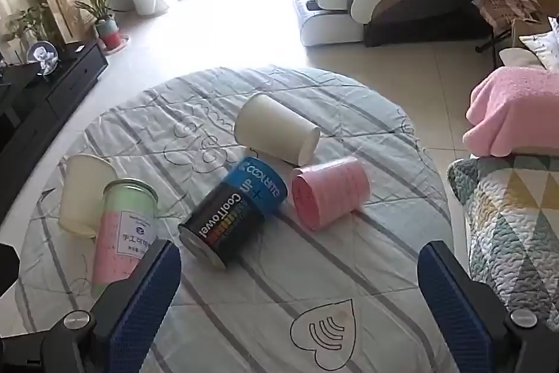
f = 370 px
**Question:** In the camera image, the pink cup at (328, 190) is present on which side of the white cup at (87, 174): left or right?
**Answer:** right

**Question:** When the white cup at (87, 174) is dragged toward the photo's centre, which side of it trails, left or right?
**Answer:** left

